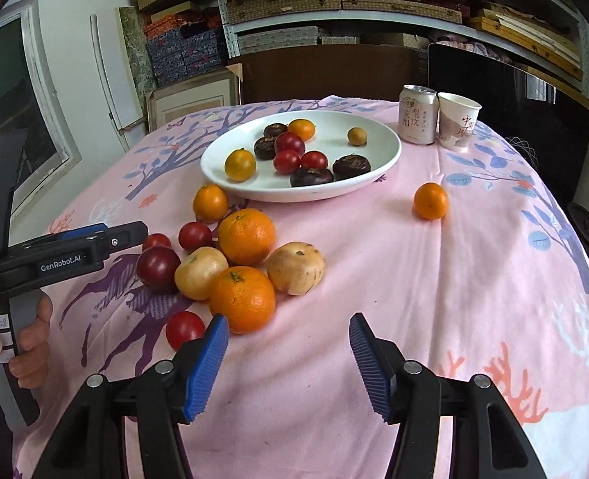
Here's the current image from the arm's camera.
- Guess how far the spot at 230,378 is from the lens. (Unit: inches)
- 5.6 inches
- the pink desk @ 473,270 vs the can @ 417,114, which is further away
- the can
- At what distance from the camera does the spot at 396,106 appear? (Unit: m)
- 0.483 meters
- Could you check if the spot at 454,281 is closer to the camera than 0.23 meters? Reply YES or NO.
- YES
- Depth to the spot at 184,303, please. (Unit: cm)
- 18.7 centimeters
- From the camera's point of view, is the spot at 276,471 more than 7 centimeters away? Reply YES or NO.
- YES
